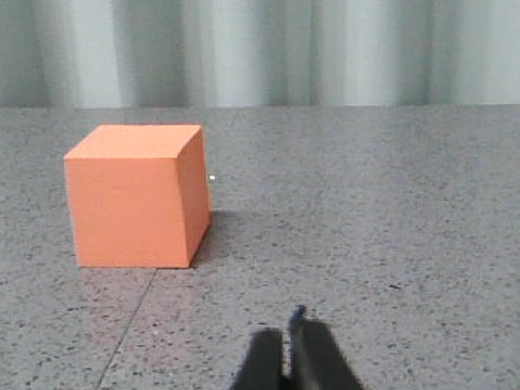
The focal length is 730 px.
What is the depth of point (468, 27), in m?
0.696
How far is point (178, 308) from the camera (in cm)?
34.7
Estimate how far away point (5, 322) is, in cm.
34.0
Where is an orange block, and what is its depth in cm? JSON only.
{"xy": [137, 195], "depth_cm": 37.6}
